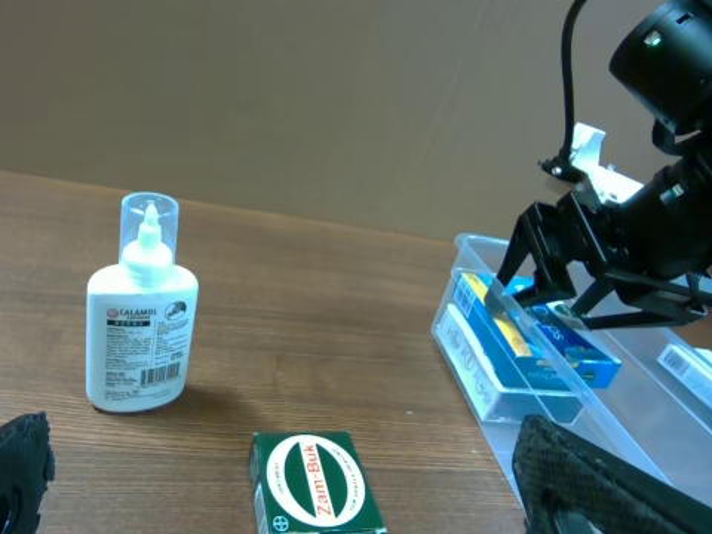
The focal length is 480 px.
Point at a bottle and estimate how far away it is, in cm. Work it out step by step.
Location: (141, 289)
Edge pixels: (86, 302), (196, 302)
Size in pixels = 196 - 86 = 110 px
True size: about 6.0 cm
Depth = focal length * true size / size in pixels = 480 * 6.0 / 110 = 26.2 cm
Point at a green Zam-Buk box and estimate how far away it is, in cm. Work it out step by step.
Location: (309, 481)
Edge pixels: (254, 482), (367, 482)
Size in pixels = 367 - 254 = 113 px
True size: about 6.4 cm
Depth = focal length * true size / size in pixels = 480 * 6.4 / 113 = 27.2 cm
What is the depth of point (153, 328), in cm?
27.7
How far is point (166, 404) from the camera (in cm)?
32.2
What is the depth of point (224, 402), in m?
0.34
